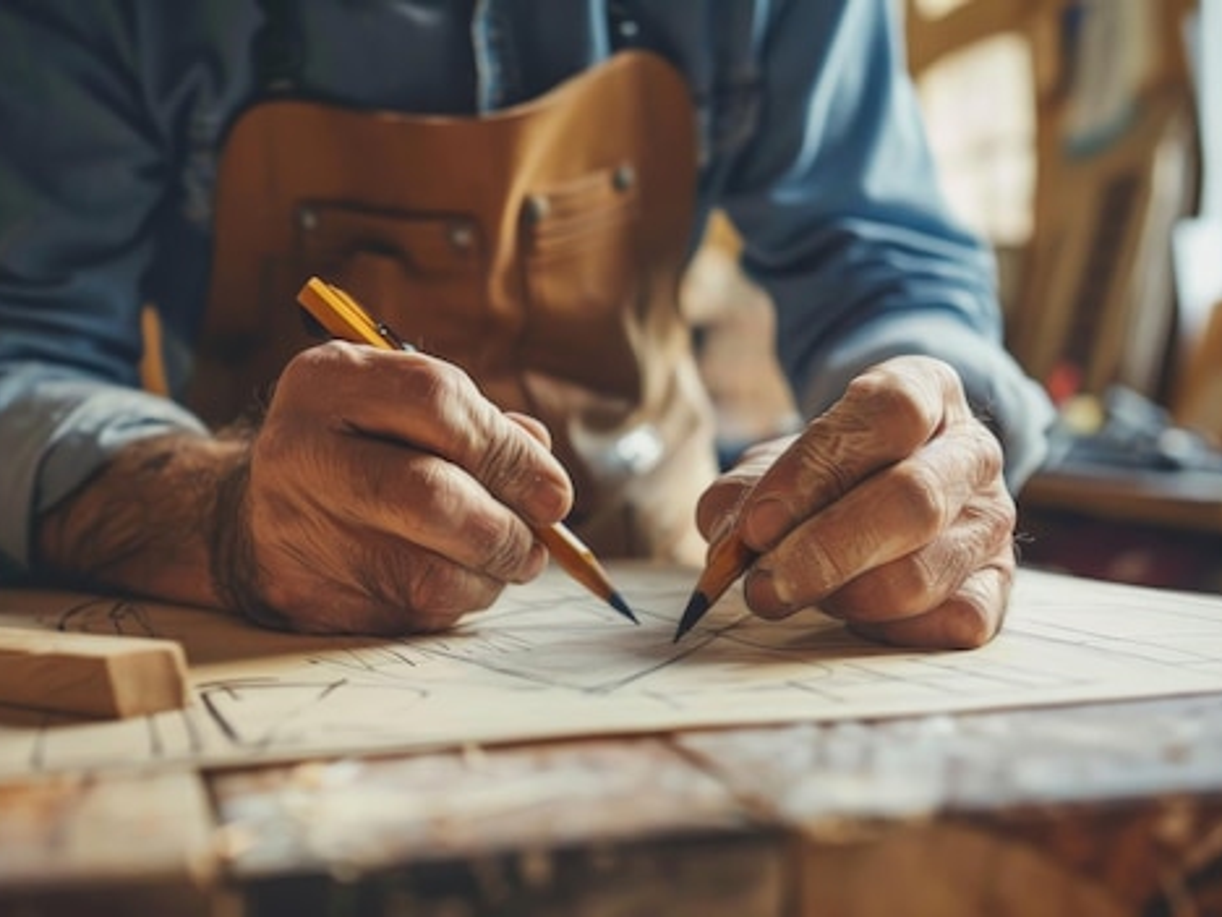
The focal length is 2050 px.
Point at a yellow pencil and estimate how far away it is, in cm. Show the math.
Location: (385, 338)
Edge pixels: (309, 280), (638, 623)
Size in pixels = sqrt((638 - 309)^2 + (623 - 280)^2) = 475 px
Real size: about 14.3 cm
Distance from the camera = focal length * real size / size in pixels = 2050 * 14.3 / 475 = 61.7 cm
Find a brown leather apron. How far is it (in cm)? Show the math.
Location: (492, 273)
Edge pixels: (220, 163), (695, 367)
Size in pixels = sqrt((695 - 220)^2 + (367 - 163)^2) = 517 px
Real size: about 20.5 cm
Distance from the camera = focal length * real size / size in pixels = 2050 * 20.5 / 517 = 81.3 cm
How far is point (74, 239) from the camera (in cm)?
78.5
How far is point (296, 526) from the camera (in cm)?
60.3
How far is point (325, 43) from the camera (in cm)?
79.2
